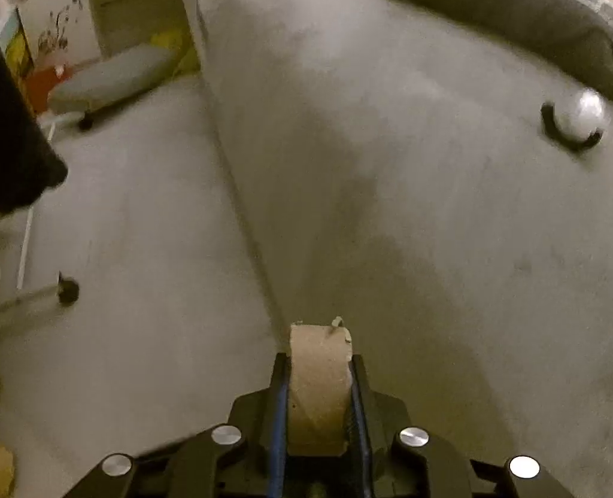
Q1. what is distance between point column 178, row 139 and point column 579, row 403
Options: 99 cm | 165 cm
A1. 99 cm

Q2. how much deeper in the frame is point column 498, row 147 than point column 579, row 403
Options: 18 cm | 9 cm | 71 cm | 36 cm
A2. 9 cm

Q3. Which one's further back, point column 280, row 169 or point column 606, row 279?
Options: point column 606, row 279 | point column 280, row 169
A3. point column 280, row 169

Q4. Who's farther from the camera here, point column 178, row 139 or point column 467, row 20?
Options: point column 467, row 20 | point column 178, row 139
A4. point column 178, row 139

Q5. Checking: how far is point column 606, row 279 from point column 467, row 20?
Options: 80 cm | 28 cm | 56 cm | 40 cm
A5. 40 cm

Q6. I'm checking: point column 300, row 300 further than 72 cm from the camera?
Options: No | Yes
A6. No

